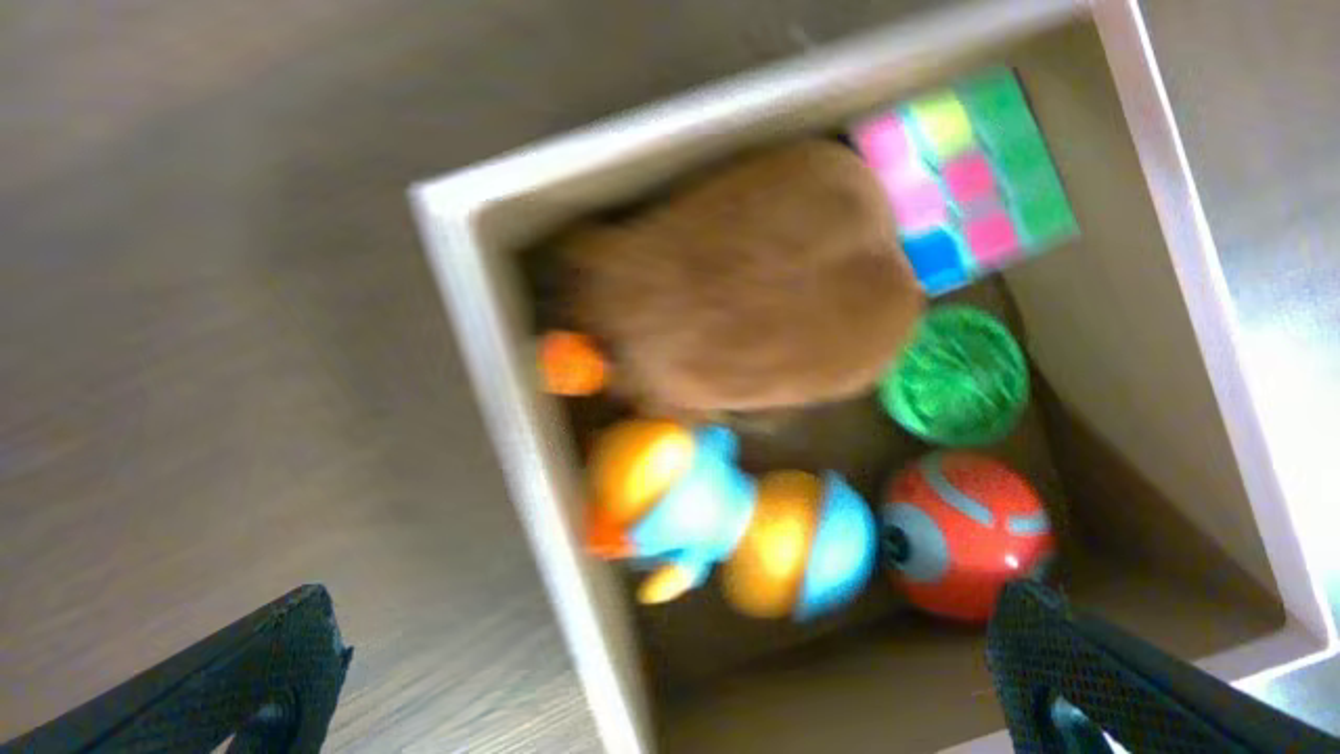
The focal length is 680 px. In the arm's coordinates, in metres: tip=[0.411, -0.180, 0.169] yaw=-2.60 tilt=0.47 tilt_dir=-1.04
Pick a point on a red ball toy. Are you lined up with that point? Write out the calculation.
Red ball toy: pixel (966, 524)
Where the gripper would land: (667, 489)
Error right in the image ≈ 0.103 m
Error up in the image ≈ -0.013 m
Image right, in the arm's axes = (cos(yaw), sin(yaw)) = (cos(-2.60), sin(-2.60)) = (-0.857, -0.516)
Image up, in the arm's axes = (-sin(yaw), cos(yaw)) = (0.516, -0.857)
Move = error right * image right + error up * image up = 0.103 * (-0.857, -0.516) + (-0.013) * (0.516, -0.857) = (-0.095, -0.042) m
New position = tip + move = (0.411, -0.180) + (-0.095, -0.042) = (0.316, -0.222) m
Distance to move = sqrt((-0.095)^2 + (-0.042)^2) = 0.104 m
Lined up (within 0.02 m)? 0.104 >= 0.02, so no
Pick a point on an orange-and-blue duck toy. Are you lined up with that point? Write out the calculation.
Orange-and-blue duck toy: pixel (685, 516)
Where the gripper would land: (667, 489)
Error right in the image ≈ 0.007 m
Error up in the image ≈ -0.009 m
Image right, in the arm's axes = (cos(yaw), sin(yaw)) = (cos(-2.60), sin(-2.60)) = (-0.857, -0.516)
Image up, in the arm's axes = (-sin(yaw), cos(yaw)) = (0.516, -0.857)
Move = error right * image right + error up * image up = 0.007 * (-0.857, -0.516) + (-0.009) * (0.516, -0.857) = (-0.011, 0.004) m
New position = tip + move = (0.411, -0.180) + (-0.011, 0.004) = (0.400, -0.176) m
Distance to move = sqrt((-0.011)^2 + 0.004^2) = 0.012 m
Lined up (within 0.02 m)? 0.012 < 0.02, so yes
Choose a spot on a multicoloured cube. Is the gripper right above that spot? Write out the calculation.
Multicoloured cube: pixel (951, 147)
Where the gripper would land: (667, 489)
Error right in the image ≈ 0.090 m
Error up in the image ≈ 0.111 m
Image right, in the arm's axes = (cos(yaw), sin(yaw)) = (cos(-2.60), sin(-2.60)) = (-0.857, -0.516)
Image up, in the arm's axes = (-sin(yaw), cos(yaw)) = (0.516, -0.857)
Move = error right * image right + error up * image up = 0.090 * (-0.857, -0.516) + 0.111 * (0.516, -0.857) = (-0.020, -0.142) m
New position = tip + move = (0.411, -0.180) + (-0.020, -0.142) = (0.391, -0.322) m
Distance to move = sqrt((-0.020)^2 + (-0.142)^2) = 0.143 m
Lined up (within 0.02 m)? 0.143 >= 0.02, so no
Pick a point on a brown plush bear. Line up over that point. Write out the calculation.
Brown plush bear: pixel (746, 296)
Where the gripper would land: (667, 489)
Error right in the image ≈ 0.023 m
Error up in the image ≈ 0.059 m
Image right, in the arm's axes = (cos(yaw), sin(yaw)) = (cos(-2.60), sin(-2.60)) = (-0.857, -0.516)
Image up, in the arm's axes = (-sin(yaw), cos(yaw)) = (0.516, -0.857)
Move = error right * image right + error up * image up = 0.023 * (-0.857, -0.516) + 0.059 * (0.516, -0.857) = (0.011, -0.062) m
New position = tip + move = (0.411, -0.180) + (0.011, -0.062) = (0.422, -0.242) m
Distance to move = sqrt(0.011^2 + (-0.062)^2) = 0.063 m
Lined up to begin with (within 0.02 m)? 0.063 >= 0.02, so no
